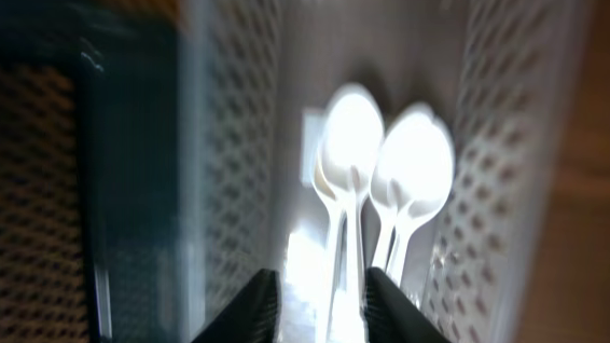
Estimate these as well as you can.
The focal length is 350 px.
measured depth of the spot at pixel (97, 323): 26.0 cm
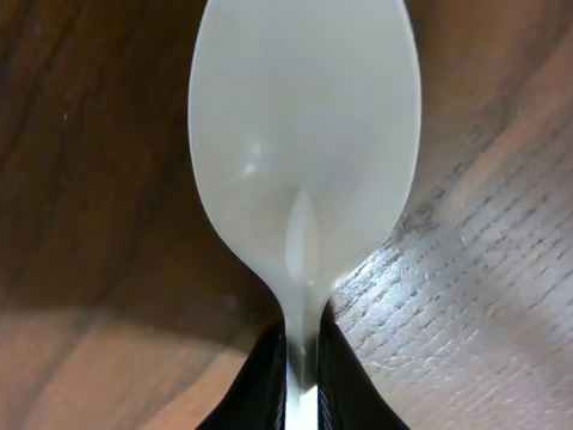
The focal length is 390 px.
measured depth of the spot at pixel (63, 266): 8.4 cm
